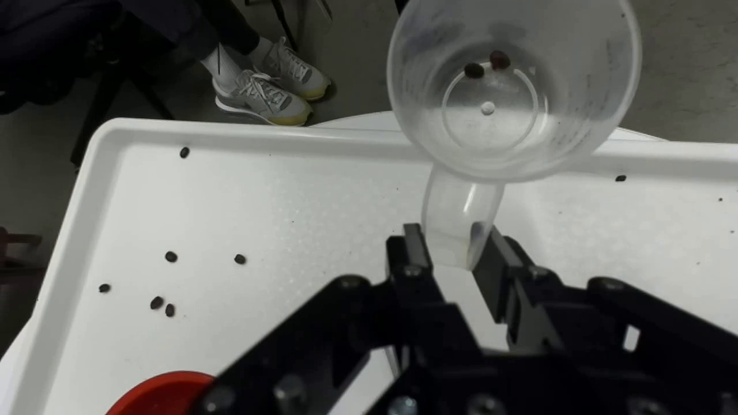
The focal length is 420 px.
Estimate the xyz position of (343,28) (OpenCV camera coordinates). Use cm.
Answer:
(-8.3, -56.6, 132.6)

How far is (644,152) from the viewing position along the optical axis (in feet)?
0.924

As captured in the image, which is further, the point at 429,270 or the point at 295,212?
the point at 295,212

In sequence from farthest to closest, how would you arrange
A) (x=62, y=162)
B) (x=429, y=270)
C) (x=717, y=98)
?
1. (x=62, y=162)
2. (x=717, y=98)
3. (x=429, y=270)

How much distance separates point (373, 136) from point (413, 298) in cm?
24.1

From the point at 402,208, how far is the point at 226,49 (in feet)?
3.318

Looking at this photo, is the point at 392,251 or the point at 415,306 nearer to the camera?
the point at 415,306

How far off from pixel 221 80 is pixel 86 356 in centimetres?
90.7

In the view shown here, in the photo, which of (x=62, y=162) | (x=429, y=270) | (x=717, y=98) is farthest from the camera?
(x=62, y=162)

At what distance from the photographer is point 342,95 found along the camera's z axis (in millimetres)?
1273

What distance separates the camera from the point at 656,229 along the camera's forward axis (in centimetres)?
28.2

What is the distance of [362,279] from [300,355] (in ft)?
0.111

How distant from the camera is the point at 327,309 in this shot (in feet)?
0.360

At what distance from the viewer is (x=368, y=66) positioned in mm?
1272

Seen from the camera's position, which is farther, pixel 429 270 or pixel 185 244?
pixel 185 244

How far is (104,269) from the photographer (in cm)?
40.5

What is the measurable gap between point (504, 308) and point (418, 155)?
0.689 ft

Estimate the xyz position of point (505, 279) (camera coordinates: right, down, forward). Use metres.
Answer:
(0.044, 0.023, 0.136)

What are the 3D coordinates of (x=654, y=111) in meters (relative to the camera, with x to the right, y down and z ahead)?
(0.674, -0.232, 1.005)

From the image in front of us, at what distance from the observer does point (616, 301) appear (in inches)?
4.55

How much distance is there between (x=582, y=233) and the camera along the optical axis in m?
0.294

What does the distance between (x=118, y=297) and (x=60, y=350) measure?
0.070 metres

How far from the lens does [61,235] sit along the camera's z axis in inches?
15.34
